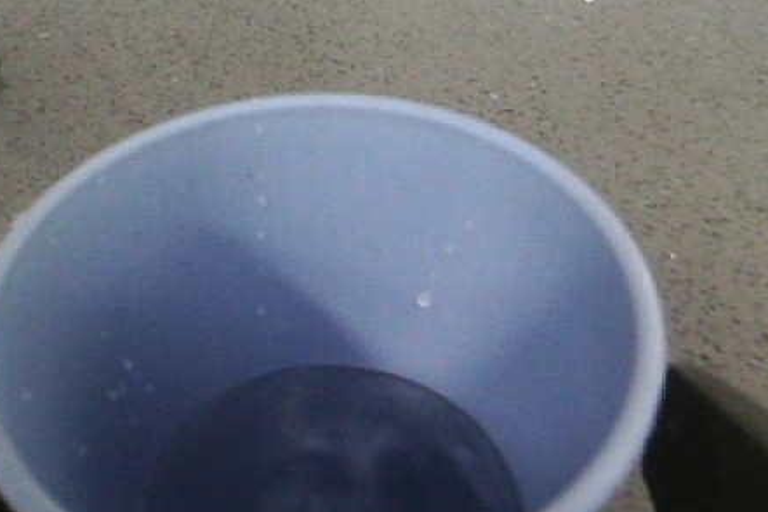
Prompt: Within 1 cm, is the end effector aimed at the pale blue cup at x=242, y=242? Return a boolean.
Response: False

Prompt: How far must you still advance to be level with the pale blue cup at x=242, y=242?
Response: 3.2 cm

